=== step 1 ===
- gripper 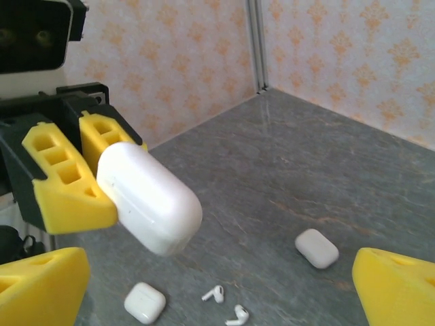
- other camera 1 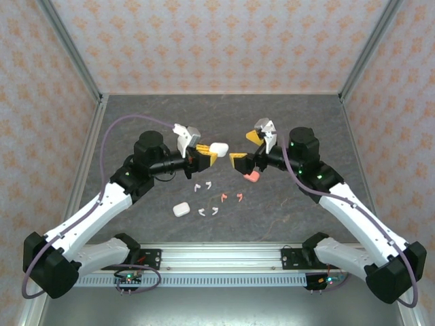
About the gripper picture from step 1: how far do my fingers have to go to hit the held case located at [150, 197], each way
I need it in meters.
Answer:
0.031m to the left, 0.006m up, 0.031m forward.
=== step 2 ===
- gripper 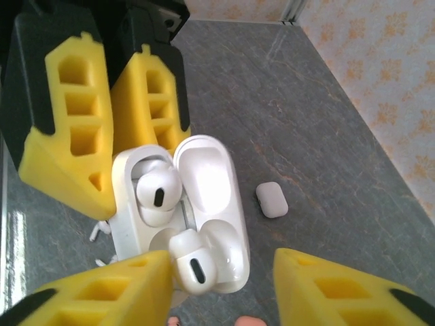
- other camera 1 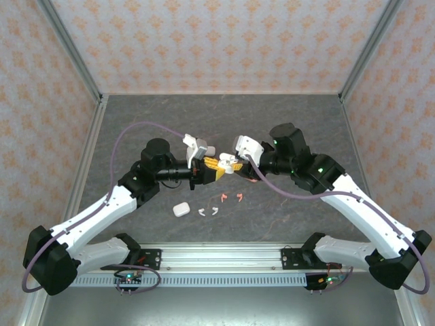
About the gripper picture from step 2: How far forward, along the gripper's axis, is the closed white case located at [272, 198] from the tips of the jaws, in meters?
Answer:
0.293m.
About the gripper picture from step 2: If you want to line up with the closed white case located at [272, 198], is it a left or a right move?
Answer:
Right.
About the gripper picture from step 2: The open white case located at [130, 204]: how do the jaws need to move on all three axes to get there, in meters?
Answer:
0.031m to the left, 0.020m up, 0.005m forward.
